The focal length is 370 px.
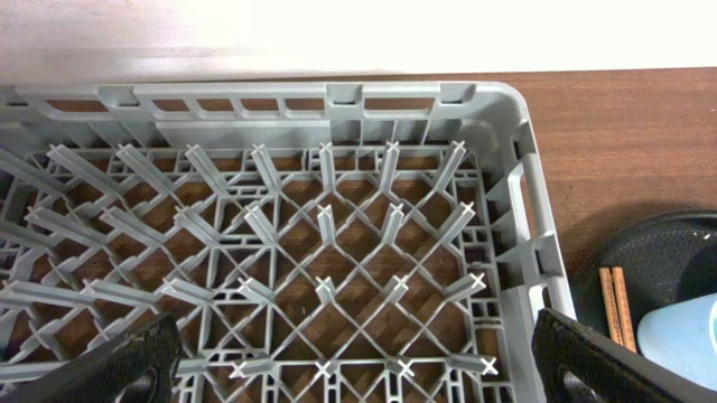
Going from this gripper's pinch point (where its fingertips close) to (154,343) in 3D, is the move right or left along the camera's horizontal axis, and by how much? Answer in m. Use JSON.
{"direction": "left", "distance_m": 0.047}

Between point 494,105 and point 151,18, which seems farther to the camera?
point 151,18

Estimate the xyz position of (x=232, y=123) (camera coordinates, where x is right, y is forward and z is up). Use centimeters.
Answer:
(-12.0, 34.3, 7.4)

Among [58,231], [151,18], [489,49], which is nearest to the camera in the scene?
[58,231]

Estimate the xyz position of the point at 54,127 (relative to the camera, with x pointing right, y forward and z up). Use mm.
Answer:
(-294, 347, 73)

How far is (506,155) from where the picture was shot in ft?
1.04

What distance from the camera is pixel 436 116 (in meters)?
0.34

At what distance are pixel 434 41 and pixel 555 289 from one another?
28.4 cm

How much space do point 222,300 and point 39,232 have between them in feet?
0.62

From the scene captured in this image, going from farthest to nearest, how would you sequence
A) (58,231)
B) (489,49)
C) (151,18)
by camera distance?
(489,49)
(151,18)
(58,231)

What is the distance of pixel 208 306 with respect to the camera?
1.034ft

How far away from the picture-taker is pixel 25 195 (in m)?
0.35

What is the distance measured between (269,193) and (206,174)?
0.06 m

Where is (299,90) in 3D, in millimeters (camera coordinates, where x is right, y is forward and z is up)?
(-50, 306, 95)

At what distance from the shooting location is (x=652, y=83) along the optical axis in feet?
1.44

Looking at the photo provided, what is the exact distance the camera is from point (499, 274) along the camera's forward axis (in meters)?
0.33

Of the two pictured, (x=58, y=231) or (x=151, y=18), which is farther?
(x=151, y=18)

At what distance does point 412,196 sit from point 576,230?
16.9 centimetres

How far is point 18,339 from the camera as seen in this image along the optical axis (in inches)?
12.27

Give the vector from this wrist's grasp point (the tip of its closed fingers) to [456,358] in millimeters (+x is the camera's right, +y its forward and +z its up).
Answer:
(79, 194, -91)

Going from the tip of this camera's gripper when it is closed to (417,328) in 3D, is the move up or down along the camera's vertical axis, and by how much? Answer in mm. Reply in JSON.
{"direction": "down", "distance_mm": 76}

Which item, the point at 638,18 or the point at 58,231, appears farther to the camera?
the point at 638,18

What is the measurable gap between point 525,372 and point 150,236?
333 millimetres

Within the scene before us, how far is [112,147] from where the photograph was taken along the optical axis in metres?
0.38

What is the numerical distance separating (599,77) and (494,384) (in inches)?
15.01

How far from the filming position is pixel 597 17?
375mm

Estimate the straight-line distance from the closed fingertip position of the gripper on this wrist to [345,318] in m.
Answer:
0.24
